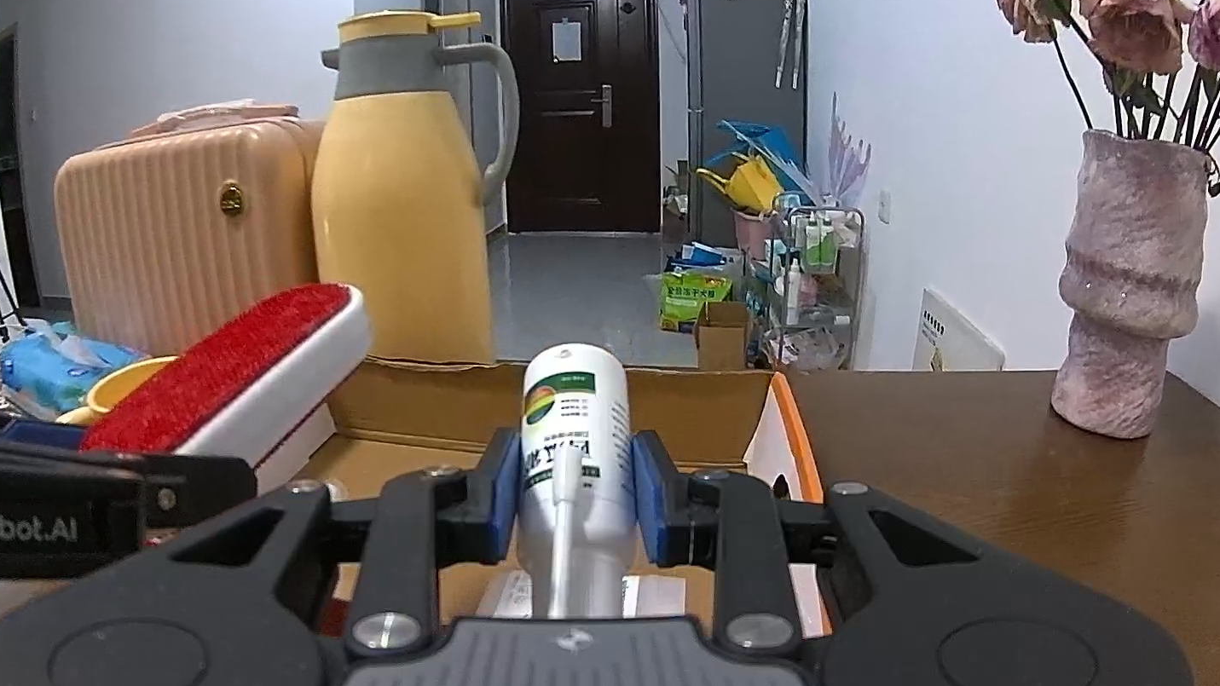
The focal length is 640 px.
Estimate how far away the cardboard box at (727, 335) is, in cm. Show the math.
Physical size ~ 18.4 cm
Endpoints: (694, 334), (747, 336)
Size in pixels = sqrt((747 - 694)**2 + (336 - 334)**2) = 53 px
Distance = focal length * physical size / size in pixels = 640 * 18.4 / 53 = 222.2 cm
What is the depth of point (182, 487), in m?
0.126
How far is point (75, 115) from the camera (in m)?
2.840
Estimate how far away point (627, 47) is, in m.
4.401
